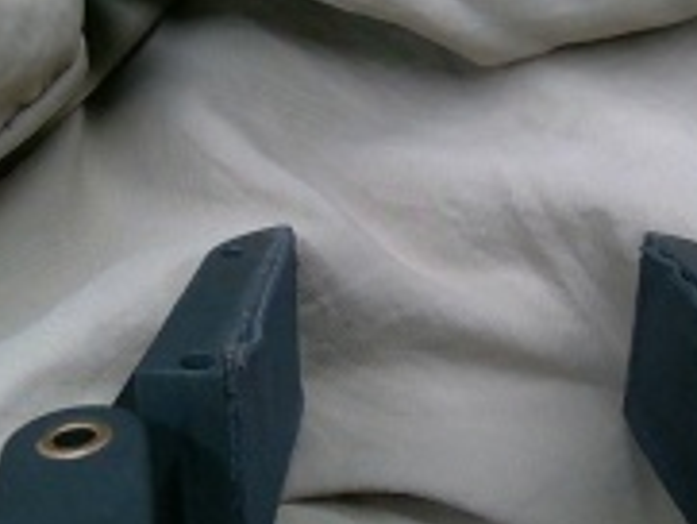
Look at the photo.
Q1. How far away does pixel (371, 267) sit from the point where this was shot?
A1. 0.115 m

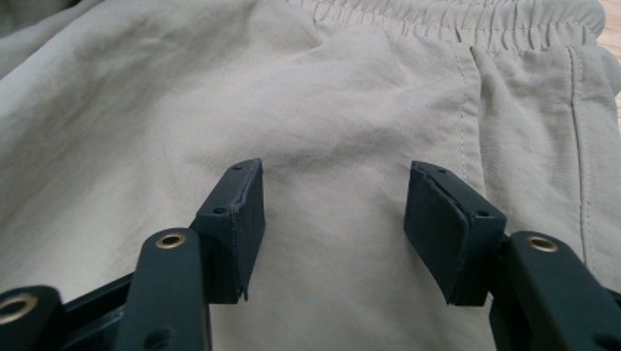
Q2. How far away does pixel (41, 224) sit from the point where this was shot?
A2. 0.100 m

